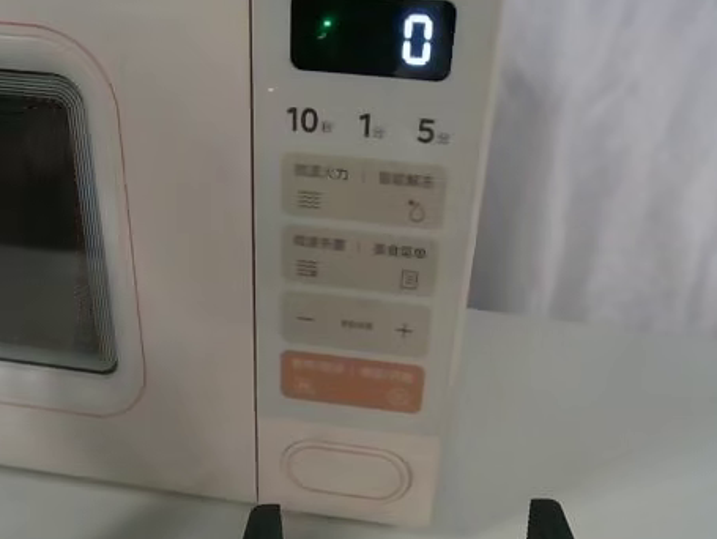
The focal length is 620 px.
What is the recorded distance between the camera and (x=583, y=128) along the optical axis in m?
0.540

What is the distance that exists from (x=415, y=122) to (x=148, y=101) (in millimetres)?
93

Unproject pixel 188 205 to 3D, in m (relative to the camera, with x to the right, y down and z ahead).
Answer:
(-0.063, -0.023, 0.234)

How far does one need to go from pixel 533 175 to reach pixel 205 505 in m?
0.404

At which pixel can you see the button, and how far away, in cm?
[344,472], 26.9 cm

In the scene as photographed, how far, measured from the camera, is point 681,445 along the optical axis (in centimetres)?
36.9

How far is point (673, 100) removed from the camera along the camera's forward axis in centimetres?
52.0

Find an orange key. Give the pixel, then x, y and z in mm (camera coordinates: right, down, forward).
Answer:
(353, 382), at (-2, 46, 250)

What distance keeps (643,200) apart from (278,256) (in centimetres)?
43.0

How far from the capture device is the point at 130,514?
291mm

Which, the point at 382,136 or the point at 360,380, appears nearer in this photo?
the point at 382,136

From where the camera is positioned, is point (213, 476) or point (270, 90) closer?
point (270, 90)

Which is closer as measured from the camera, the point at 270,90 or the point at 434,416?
the point at 270,90

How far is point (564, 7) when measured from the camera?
1.676ft

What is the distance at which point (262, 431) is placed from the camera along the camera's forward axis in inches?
10.49

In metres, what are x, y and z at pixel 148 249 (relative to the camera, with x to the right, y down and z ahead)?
(-0.081, -0.007, 0.244)

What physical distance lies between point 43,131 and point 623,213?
0.482 m

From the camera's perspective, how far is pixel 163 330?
10.09 inches

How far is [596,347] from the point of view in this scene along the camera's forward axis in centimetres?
48.0
